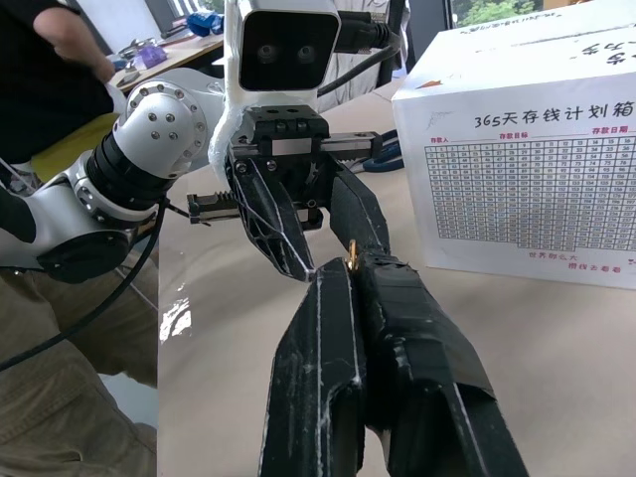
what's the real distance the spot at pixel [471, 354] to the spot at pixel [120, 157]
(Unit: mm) ~259 millimetres
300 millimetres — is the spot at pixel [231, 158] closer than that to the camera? yep
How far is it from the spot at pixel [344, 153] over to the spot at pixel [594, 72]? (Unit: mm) ~124 millimetres
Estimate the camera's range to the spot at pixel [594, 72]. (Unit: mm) ~184 millimetres
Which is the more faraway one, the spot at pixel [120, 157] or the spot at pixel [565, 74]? the spot at pixel [120, 157]
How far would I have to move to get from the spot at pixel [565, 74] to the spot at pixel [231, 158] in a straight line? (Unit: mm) ~169 millimetres
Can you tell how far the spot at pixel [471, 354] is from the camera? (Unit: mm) ~64 millimetres
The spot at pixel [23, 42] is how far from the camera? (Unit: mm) ~899 millimetres
